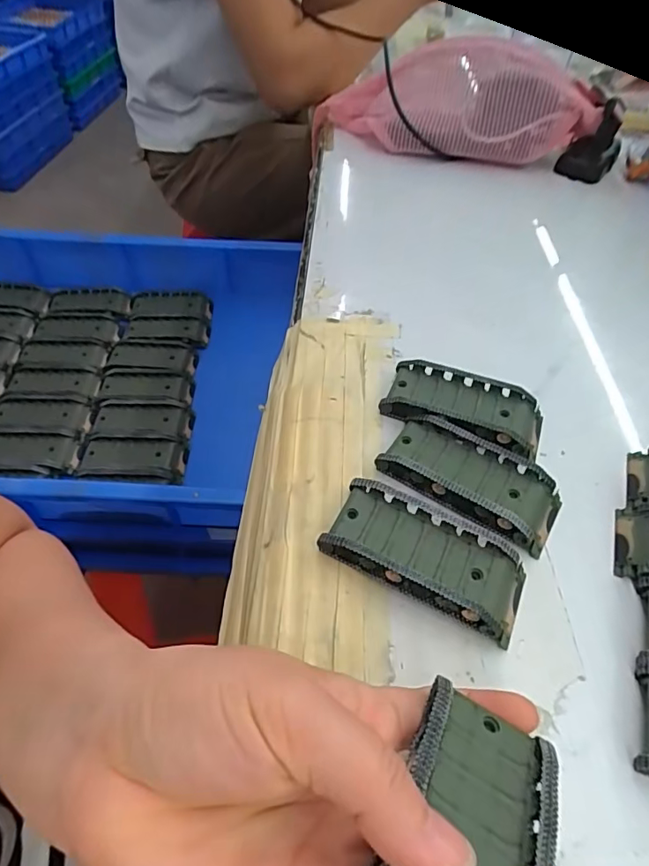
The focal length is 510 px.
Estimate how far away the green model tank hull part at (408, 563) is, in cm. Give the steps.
Edge pixels: (342, 506), (520, 600)
Real size ≈ 9.9 cm
Apparent size = √((520 − 342)² + (600 − 506)²) = 201 px
Distance = focal length × real size ÷ apparent size = 510 × 9.9 ÷ 201 = 25.1 cm
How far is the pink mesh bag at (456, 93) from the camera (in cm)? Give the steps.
Edge pixels: (319, 104), (601, 121)
Real size ≈ 32.1 cm
Apparent size = √((601 − 319)² + (121 − 104)²) = 283 px
Distance = focal length × real size ÷ apparent size = 510 × 32.1 ÷ 283 = 57.8 cm
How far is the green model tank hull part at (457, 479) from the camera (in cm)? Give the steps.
Edge pixels: (398, 435), (554, 522)
Real size ≈ 10.0 cm
Apparent size = √((554 − 398)² + (522 − 435)²) = 179 px
Distance = focal length × real size ÷ apparent size = 510 × 10.0 ÷ 179 = 28.5 cm
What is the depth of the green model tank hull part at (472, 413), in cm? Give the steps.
Edge pixels: (392, 382), (541, 428)
Real size ≈ 9.8 cm
Apparent size = √((541 − 392)² + (428 − 382)²) = 156 px
Distance = focal length × real size ÷ apparent size = 510 × 9.8 ÷ 156 = 32.0 cm
